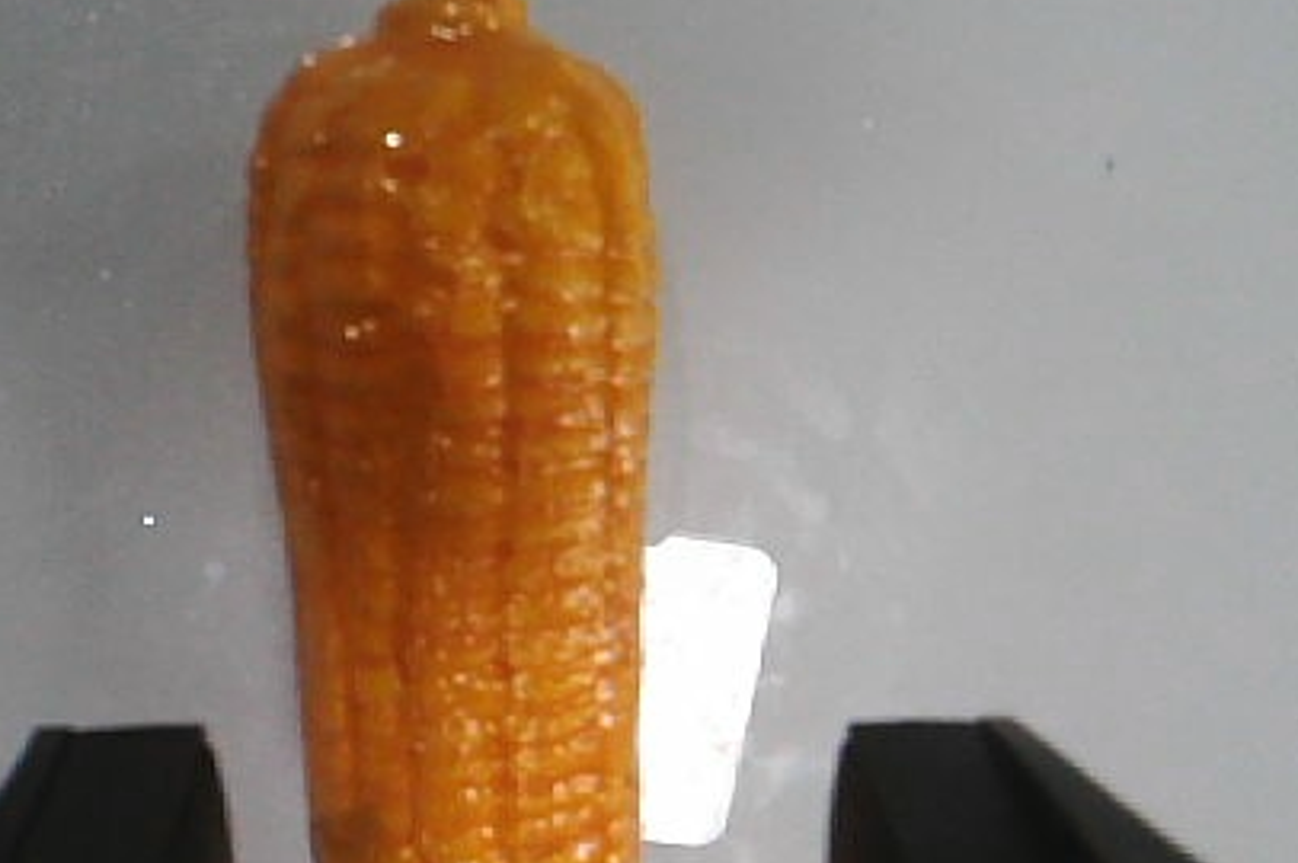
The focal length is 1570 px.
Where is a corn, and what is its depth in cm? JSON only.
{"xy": [455, 260], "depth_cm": 15.0}
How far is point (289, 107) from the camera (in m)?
0.160
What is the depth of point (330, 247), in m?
0.152
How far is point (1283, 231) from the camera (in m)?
0.202
